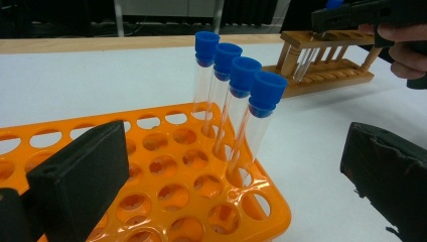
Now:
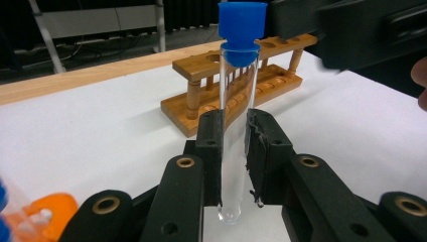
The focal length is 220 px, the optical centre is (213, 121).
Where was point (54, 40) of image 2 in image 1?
[123, 17]
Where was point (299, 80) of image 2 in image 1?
[371, 75]
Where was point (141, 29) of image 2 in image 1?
[197, 19]
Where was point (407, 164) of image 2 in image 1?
out of view
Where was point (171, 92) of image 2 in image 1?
hidden
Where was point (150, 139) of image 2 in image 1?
hidden
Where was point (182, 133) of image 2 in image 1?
hidden
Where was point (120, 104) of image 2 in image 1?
hidden
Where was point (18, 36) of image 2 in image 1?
[92, 10]
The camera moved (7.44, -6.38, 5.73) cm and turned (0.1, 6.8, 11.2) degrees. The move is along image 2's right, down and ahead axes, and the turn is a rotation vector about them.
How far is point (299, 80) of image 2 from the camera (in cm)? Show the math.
In image 1: (371, 75)
Lens distortion: small
Corrected for the turn = (371, 75) rotated by (-0.1, -6.8, -11.2) degrees = (324, 53)
Parallax in y = 53 − 80 = -27 px
Pixels from centre = 53 − 121 = -68 px
Depth = (focal length × move down − pixels from centre × move ahead) ÷ parallax = (220 × (-6.38) − (-68) × 5.73) ÷ (-27) = (-1403.6 − (-389.64)) ÷ (-27) = -1013.96 ÷ (-27) = 37.6 cm
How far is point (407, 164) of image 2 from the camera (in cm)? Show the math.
In image 1: out of view, so can't triangulate
Estimated depth ≈ 26.5 cm
